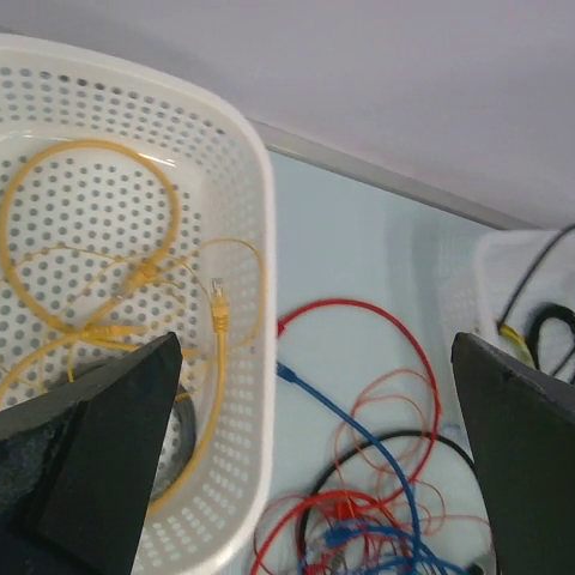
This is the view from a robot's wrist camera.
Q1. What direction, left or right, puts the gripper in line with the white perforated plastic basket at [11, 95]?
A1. left

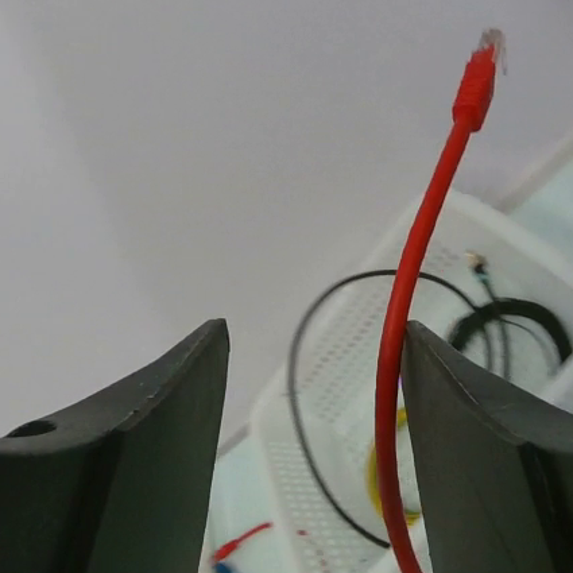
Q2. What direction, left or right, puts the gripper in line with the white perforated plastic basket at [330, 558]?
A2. right

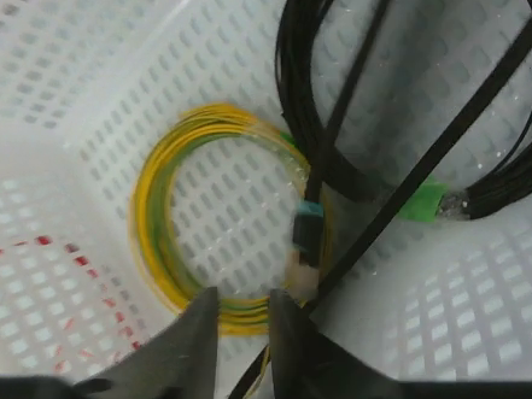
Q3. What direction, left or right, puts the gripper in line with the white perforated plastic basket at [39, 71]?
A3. left

